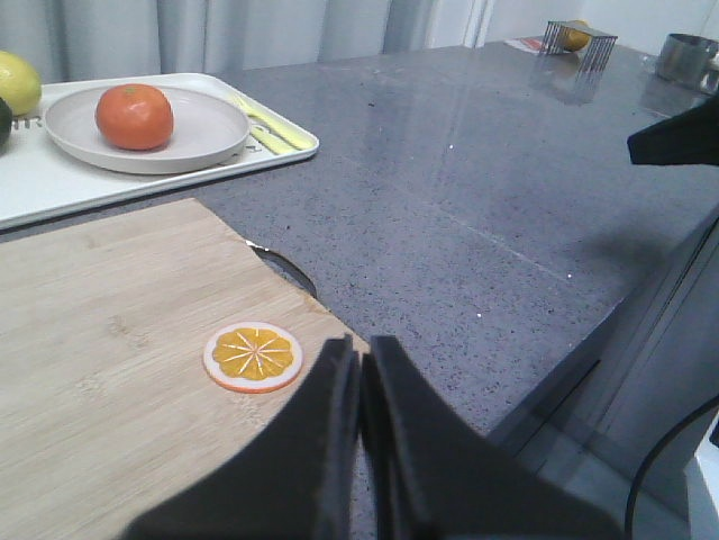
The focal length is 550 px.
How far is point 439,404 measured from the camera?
0.090 m

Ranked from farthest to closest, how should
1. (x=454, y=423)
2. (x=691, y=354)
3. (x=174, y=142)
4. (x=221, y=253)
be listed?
(x=691, y=354)
(x=174, y=142)
(x=221, y=253)
(x=454, y=423)

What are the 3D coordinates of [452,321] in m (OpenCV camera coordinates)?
(0.070, 0.058, 0.420)

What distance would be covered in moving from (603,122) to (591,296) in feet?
1.815

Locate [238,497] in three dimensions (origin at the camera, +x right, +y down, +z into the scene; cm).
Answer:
(-1.4, 2.9, 6.3)

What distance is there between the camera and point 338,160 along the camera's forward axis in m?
0.635

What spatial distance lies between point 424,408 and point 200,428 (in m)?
0.236

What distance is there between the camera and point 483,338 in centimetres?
40.9

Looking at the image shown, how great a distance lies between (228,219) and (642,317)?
99.7 centimetres

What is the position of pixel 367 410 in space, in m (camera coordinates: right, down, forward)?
(0.002, 0.033, 0.111)

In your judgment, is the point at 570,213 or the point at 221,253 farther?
the point at 570,213

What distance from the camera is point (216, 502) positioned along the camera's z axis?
0.202ft

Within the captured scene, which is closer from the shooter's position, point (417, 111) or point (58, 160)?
point (58, 160)

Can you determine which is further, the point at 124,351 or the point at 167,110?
the point at 167,110

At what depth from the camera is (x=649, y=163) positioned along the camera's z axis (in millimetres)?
434

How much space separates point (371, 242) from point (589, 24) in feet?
4.390

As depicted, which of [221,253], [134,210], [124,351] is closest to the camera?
[124,351]

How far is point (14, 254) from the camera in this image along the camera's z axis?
1.256 feet

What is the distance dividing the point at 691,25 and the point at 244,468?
1632mm

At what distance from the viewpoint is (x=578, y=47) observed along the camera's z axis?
1.342 metres

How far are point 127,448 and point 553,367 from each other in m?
0.281

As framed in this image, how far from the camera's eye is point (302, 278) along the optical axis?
42.9cm

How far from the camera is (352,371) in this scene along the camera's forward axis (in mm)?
110
